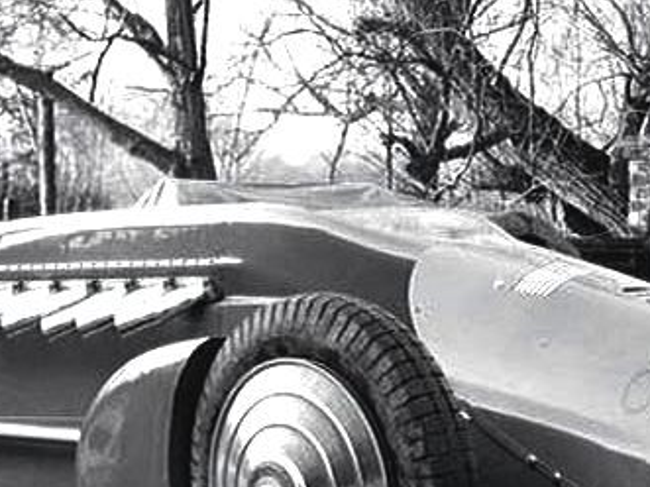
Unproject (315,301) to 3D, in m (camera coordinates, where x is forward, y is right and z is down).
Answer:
(5.81, -0.02, 0.13)

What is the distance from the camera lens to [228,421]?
233 inches

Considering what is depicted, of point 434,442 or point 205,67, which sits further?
point 205,67

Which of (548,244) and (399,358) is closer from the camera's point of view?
(399,358)

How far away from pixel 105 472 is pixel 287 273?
0.67 meters

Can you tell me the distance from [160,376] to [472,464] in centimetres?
101

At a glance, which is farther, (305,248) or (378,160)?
(378,160)

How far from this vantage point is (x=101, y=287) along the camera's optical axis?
6.72m

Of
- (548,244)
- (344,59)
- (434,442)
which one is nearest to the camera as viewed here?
(434,442)

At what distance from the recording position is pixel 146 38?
16.6 meters

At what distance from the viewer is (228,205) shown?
259 inches

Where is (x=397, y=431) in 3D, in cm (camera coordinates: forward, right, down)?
(551, 16, 41)

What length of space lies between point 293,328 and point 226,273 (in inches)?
25.2

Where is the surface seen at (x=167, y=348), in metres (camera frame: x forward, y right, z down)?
(6.22, -0.39, 0.26)

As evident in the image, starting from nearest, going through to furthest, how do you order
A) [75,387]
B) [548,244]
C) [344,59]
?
1. [75,387]
2. [548,244]
3. [344,59]

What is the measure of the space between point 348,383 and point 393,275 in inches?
24.6

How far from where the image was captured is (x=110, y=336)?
21.8ft

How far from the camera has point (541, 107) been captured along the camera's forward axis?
1597cm

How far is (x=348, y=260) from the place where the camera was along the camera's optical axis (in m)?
6.28

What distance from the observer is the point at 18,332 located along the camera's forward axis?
687 cm

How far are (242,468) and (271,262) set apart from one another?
68 centimetres

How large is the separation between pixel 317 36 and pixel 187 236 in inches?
365

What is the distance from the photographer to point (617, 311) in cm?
594
